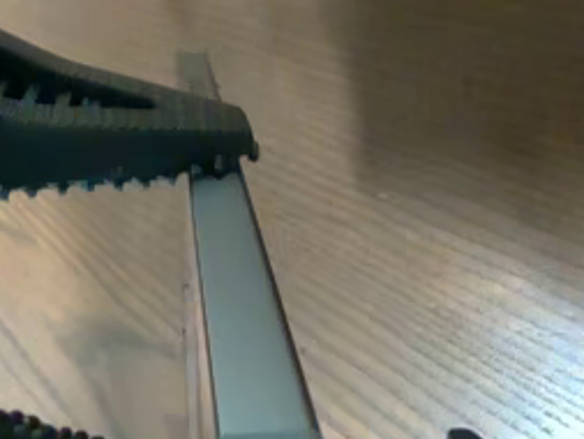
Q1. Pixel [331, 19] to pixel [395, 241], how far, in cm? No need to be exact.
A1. approximately 8 cm

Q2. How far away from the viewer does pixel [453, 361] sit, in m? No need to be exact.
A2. approximately 0.23 m

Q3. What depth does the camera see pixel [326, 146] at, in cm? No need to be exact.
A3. approximately 26 cm

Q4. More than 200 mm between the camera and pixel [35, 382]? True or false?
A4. true

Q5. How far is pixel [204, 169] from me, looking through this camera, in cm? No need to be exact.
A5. approximately 11 cm

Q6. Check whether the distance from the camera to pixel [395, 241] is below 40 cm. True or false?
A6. true

